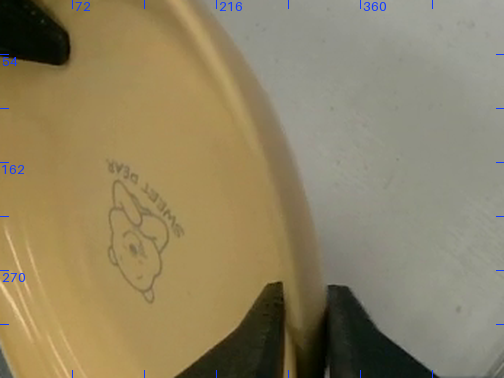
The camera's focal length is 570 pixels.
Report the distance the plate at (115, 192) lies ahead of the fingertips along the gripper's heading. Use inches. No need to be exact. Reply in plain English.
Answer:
2 inches forward.
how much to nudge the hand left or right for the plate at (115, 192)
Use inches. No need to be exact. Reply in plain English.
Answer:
From here, 3 inches left.
